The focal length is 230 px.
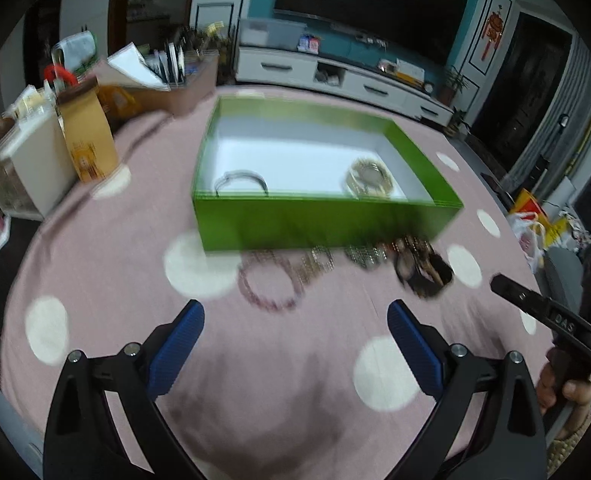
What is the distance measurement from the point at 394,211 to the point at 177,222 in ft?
0.703

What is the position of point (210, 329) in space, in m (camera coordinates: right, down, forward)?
(-0.067, 0.071, 0.166)

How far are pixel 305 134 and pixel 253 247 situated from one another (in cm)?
21.8

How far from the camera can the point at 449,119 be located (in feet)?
5.711

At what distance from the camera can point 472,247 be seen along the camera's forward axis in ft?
0.956

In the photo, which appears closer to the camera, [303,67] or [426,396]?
[426,396]

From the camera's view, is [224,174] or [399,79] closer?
[224,174]

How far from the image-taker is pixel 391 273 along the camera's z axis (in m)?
0.232

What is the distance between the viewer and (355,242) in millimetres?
233

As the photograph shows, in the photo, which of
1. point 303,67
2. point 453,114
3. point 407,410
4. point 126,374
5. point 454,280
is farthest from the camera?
point 453,114

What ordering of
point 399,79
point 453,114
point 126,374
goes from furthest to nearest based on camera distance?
point 453,114 > point 399,79 > point 126,374

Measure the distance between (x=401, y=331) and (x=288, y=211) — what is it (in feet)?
0.388

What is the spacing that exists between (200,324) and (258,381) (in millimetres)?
79

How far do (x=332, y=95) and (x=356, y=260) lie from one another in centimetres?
189.0

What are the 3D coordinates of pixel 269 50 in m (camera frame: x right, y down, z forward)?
(-0.191, -1.389, 1.279)

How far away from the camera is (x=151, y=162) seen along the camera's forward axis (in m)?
0.264

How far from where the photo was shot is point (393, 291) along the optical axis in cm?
22.0

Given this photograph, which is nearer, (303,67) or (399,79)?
(303,67)

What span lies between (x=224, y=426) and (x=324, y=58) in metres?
1.974

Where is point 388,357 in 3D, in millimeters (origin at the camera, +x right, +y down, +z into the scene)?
(82, 104, 177)

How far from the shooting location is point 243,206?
165mm

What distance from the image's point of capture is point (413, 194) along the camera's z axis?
297 millimetres

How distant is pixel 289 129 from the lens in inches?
12.77
